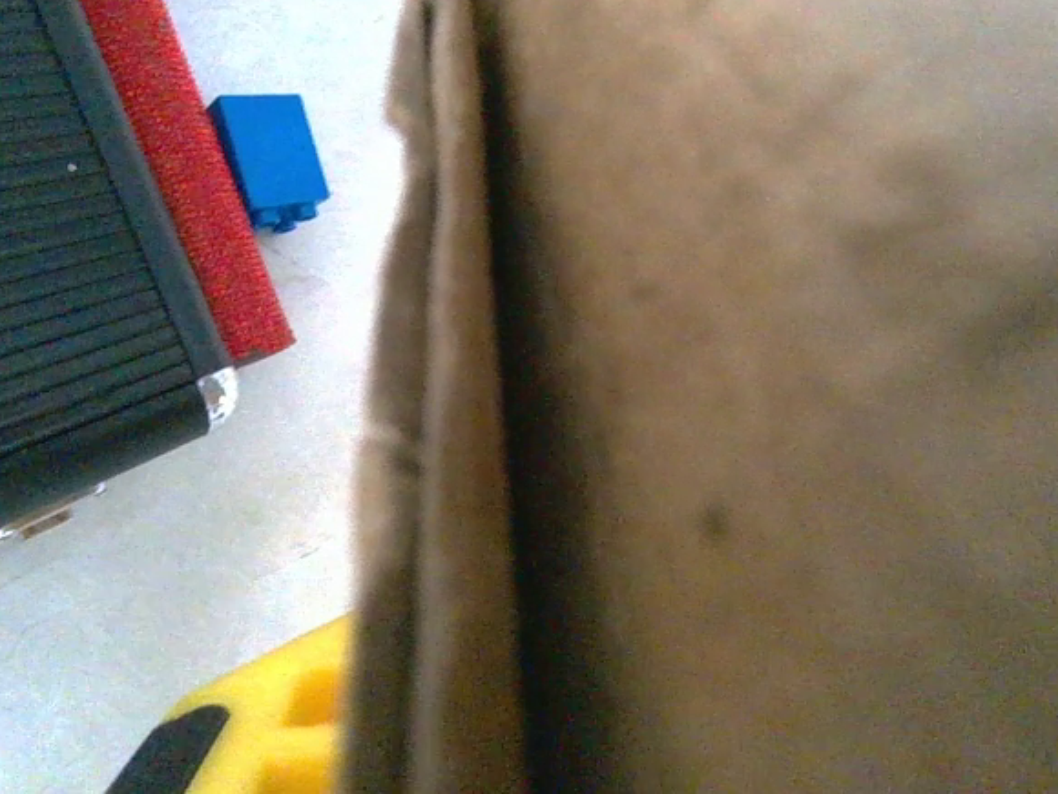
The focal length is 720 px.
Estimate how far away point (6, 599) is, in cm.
20.1
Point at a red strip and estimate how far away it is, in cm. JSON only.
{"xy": [170, 156], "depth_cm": 21.1}
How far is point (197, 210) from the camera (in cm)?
21.5
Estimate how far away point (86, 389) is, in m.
0.16
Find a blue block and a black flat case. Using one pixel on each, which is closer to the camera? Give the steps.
Blue block: at (270, 156), depth ≈ 24.2 cm
Black flat case: at (24, 229), depth ≈ 15.9 cm
Depths: 15.9 < 24.2
Answer: black flat case
